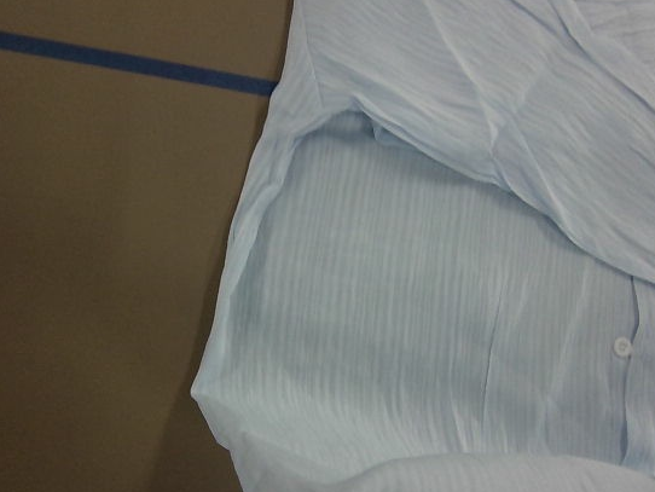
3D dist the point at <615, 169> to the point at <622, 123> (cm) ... 3.3
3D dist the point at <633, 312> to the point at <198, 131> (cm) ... 29.1
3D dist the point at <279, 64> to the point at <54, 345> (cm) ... 19.9
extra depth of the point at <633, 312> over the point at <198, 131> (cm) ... 4.8
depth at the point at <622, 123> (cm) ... 38.0
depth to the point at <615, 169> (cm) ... 37.3
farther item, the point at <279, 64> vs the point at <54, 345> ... point at <279, 64>
